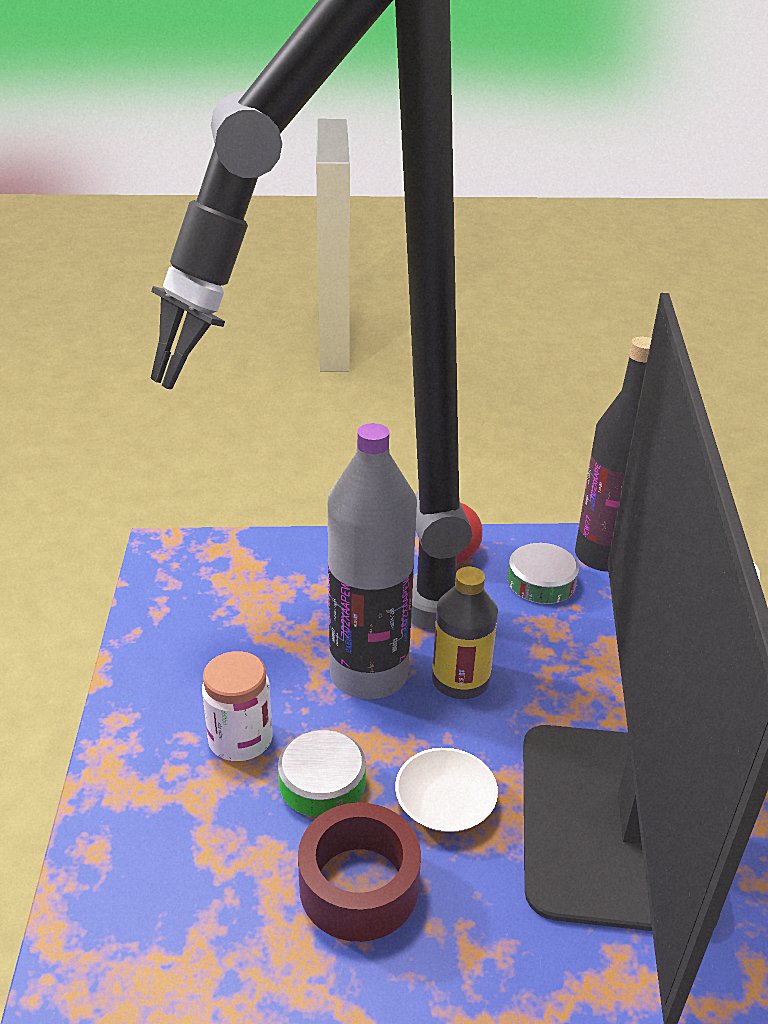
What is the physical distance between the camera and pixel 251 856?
0.908m

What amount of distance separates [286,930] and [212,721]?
211mm

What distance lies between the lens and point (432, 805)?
0.953 m

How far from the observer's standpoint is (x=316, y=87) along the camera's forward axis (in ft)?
2.754

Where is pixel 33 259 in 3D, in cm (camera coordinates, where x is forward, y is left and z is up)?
(447.1, 158.5, 114.2)

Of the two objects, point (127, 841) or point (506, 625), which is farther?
point (506, 625)

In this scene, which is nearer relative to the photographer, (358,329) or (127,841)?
(127,841)

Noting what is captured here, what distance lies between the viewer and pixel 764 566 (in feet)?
9.117

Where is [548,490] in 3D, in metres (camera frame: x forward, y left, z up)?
(3.062, -0.509, 0.067)

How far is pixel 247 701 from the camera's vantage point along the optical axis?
0.951 meters

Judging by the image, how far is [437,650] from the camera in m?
1.056

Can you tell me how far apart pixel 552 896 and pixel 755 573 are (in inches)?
16.94

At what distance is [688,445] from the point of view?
736 mm

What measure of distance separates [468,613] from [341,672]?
0.157 m

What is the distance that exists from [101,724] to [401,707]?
0.315 meters

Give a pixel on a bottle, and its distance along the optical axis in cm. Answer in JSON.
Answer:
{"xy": [370, 570], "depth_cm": 96.4}

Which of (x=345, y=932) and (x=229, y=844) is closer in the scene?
(x=345, y=932)

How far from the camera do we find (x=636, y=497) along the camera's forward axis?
93.4cm

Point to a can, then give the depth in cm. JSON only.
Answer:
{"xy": [543, 573], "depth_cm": 119.4}
